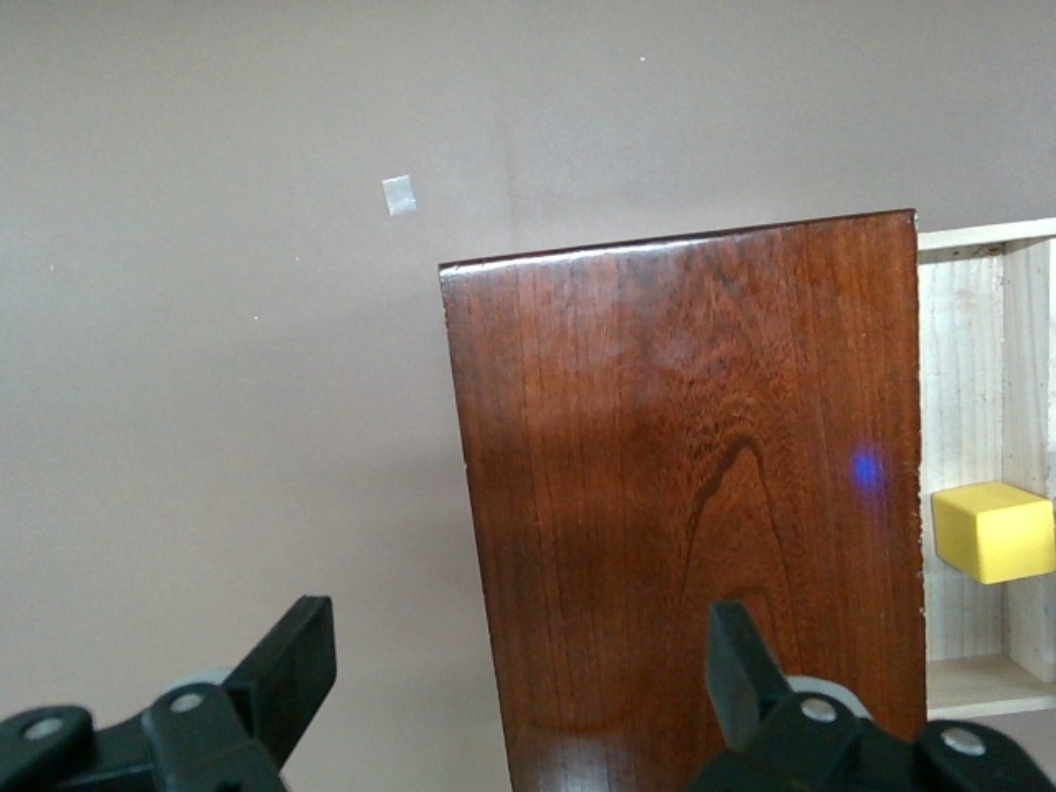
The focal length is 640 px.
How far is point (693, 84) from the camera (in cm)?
52.2
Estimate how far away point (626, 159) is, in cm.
53.3
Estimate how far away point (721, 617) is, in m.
0.14
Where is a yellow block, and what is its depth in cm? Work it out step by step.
Position in the image: (992, 527)
Edge pixels: (989, 482), (999, 581)
Span in the image = sqrt((999 - 989)^2 + (581 - 482)^2) = 100 px
Actual span ≈ 6.8 cm
Depth = focal length * actual span / span in the image = 640 * 6.8 / 100 = 43.5 cm
